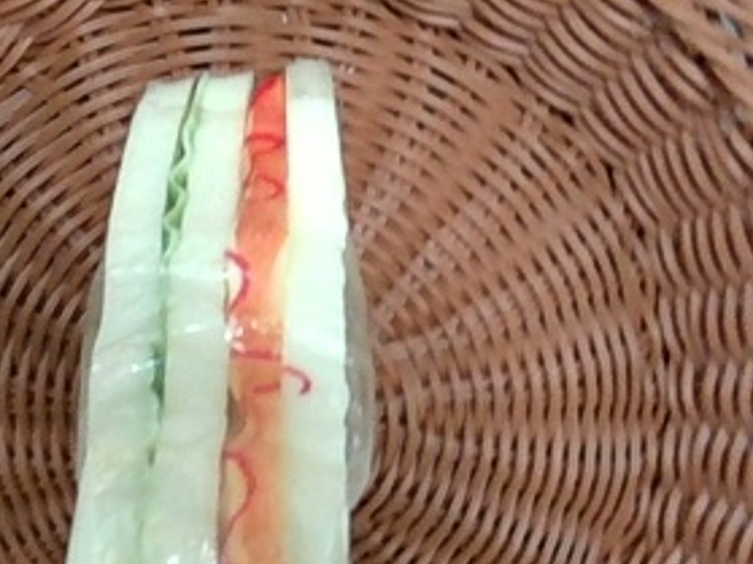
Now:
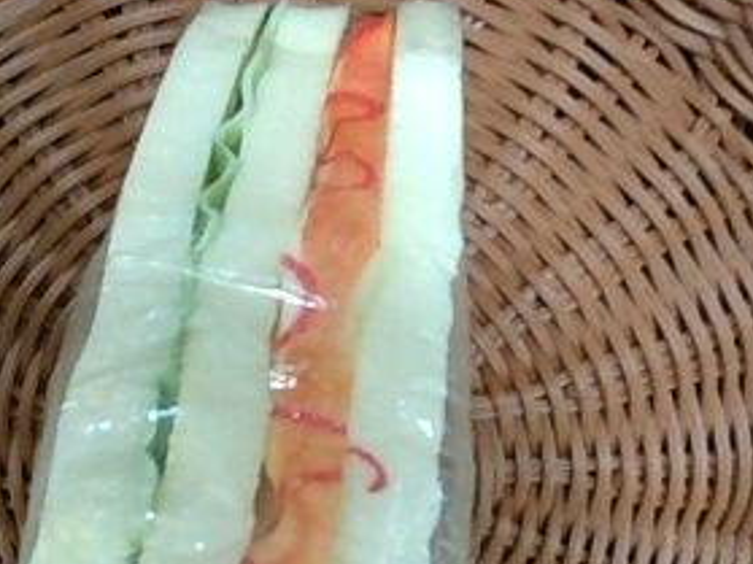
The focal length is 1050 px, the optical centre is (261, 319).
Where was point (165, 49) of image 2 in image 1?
[125, 121]
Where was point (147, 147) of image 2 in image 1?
[121, 192]
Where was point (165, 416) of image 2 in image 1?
[159, 364]
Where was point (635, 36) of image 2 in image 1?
[468, 60]
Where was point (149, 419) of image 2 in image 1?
[148, 367]
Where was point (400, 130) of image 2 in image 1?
[295, 154]
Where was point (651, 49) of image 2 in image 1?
[482, 68]
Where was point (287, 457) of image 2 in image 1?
[243, 380]
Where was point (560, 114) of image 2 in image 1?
[421, 126]
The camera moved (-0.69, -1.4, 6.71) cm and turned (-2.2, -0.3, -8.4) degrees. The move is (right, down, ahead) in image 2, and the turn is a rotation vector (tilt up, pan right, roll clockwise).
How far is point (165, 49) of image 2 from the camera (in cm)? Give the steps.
Match in image 1: (125, 121)
Lens distortion: small
Corrected for the turn = (125, 121) rotated by (2.2, 0.3, 8.4) degrees = (163, 62)
Parallax in y = 62 - 49 = 13 px
Pixels from centre = 62 - 319 = -257 px
Depth = (focal length * move down - pixels from centre * move ahead) / parallax = (1050 * (-1.4) - (-257) * 6.71) / 13 = (-1470 - (-1724.47)) / 13 = 254.47 / 13 = 19.6 cm
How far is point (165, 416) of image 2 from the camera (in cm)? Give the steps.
Match in image 1: (159, 364)
Lens distortion: small
Corrected for the turn = (159, 364) rotated by (2.2, 0.3, 8.4) degrees = (162, 309)
Parallax in y = 309 - 416 = -107 px
Pixels from centre = 309 - 319 = -10 px
Depth = (focal length * move down - pixels from centre * move ahead) / parallax = (1050 * (-1.4) - (-10) * 6.71) / (-107) = (-1470 - (-67.1)) / (-107) = -1402.9 / (-107) = 13.1 cm
